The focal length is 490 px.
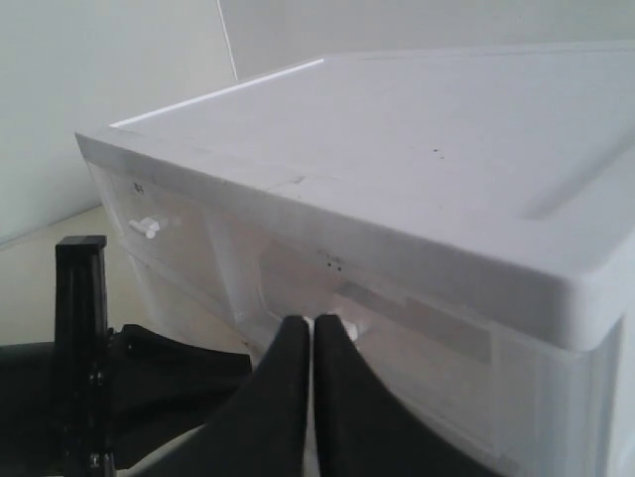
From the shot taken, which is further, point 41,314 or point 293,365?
point 41,314

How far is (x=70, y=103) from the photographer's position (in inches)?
32.28

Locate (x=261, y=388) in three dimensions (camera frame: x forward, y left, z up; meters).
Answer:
(0.082, 0.009, -0.029)

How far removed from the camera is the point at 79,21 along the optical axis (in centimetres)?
80.0

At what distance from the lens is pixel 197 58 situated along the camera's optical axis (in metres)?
0.955

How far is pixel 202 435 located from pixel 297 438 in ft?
0.043

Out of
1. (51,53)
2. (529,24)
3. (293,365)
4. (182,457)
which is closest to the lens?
(182,457)

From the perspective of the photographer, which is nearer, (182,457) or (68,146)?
(182,457)

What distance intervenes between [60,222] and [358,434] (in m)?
0.919

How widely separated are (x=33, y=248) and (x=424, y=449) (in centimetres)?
86.5

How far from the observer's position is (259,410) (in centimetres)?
7.5

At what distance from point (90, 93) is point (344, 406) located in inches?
34.82

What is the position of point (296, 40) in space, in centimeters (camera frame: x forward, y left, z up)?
(83.4, 3.4, 30.0)

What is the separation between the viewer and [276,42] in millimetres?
878

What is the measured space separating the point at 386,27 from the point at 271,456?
0.693 m

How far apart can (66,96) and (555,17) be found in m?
0.723

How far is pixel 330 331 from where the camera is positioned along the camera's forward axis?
0.105 m

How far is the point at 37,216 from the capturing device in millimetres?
842

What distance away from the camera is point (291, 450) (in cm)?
6.5

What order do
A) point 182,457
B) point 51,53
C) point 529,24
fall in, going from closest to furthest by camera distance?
point 182,457, point 529,24, point 51,53

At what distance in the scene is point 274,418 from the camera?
0.239ft

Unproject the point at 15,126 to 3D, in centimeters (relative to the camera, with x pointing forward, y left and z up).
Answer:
(77.5, 47.2, 14.1)
